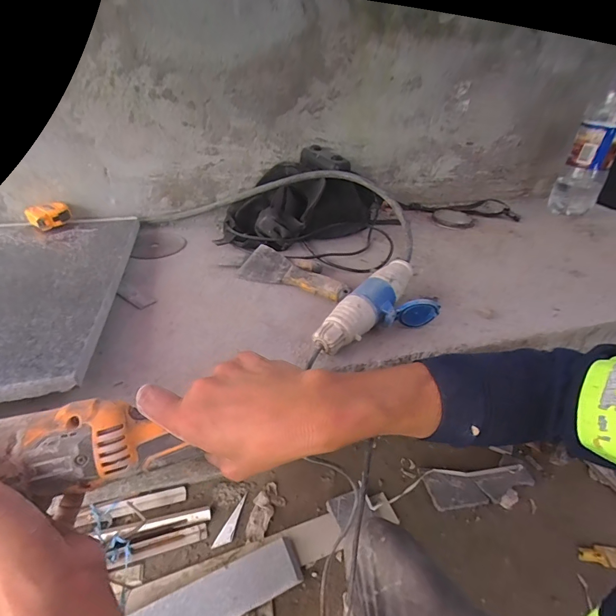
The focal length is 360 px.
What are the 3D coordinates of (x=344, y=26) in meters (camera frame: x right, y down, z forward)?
(0.064, -0.498, 0.629)

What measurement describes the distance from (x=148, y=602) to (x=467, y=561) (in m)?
0.771

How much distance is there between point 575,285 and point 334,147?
0.502 metres

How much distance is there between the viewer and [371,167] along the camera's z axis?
781mm

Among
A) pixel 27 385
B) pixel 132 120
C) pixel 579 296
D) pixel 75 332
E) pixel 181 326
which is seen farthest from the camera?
pixel 132 120

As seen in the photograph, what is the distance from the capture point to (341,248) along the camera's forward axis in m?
0.677

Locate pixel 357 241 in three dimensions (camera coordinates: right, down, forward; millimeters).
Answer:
(98, -131, 696)

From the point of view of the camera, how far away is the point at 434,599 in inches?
19.52

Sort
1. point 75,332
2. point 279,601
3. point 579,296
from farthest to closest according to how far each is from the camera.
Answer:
point 279,601, point 579,296, point 75,332

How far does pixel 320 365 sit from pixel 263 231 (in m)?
0.305

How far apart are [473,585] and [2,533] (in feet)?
3.351

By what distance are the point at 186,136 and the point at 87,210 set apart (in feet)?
0.758

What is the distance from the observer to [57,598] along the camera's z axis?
0.690 ft

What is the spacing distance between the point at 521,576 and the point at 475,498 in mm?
187

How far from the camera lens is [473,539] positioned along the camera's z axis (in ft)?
3.105

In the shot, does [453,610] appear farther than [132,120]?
No

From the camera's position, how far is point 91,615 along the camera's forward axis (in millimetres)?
221

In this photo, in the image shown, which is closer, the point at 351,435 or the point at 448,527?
the point at 351,435

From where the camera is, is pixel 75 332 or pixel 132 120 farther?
pixel 132 120

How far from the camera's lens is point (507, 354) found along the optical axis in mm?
330

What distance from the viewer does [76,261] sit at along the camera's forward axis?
509mm

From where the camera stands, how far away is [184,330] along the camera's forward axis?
0.434 m

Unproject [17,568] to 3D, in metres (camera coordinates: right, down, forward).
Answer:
(-0.167, 0.150, 0.205)
